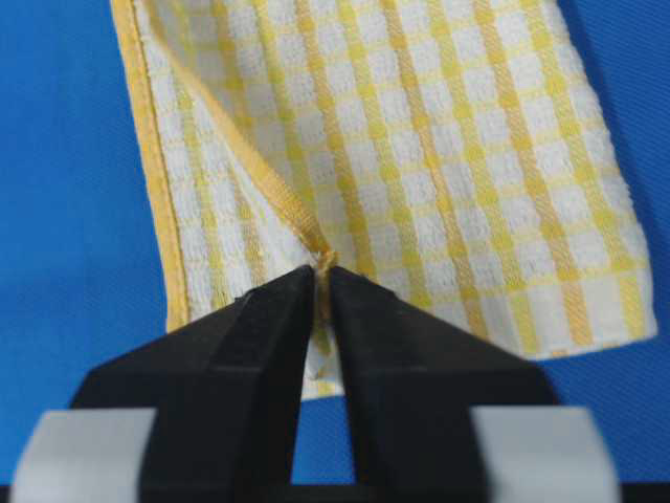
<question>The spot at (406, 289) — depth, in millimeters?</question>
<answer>191</answer>
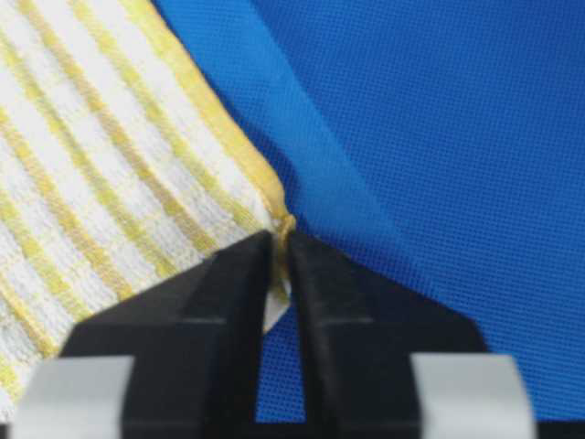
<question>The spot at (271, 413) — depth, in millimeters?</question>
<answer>169</answer>
